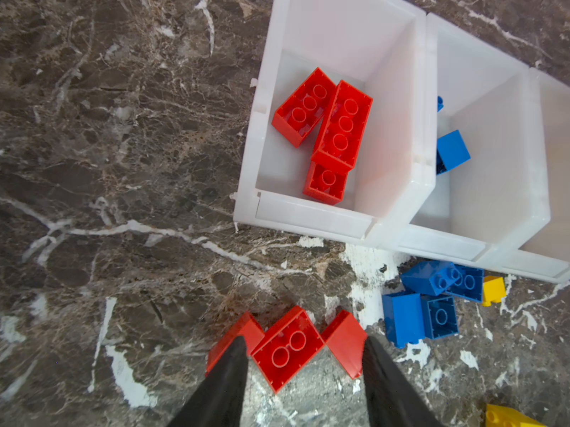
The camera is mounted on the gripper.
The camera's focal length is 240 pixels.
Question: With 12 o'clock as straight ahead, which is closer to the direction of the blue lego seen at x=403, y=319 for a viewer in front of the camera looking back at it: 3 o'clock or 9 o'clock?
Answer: 9 o'clock

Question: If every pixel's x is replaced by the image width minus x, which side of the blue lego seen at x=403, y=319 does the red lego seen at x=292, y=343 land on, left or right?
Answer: right

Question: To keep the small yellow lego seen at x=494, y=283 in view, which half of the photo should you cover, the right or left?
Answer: left

